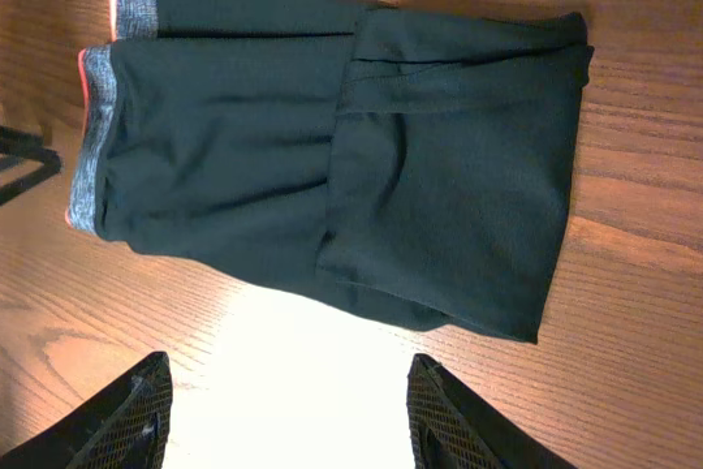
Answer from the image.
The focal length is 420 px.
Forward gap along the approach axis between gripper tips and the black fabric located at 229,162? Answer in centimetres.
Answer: 23.6 cm more.
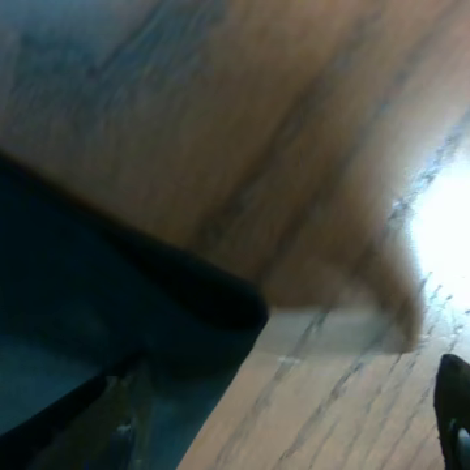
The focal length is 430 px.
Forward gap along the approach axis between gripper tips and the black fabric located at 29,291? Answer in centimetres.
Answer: 1.1 cm more.
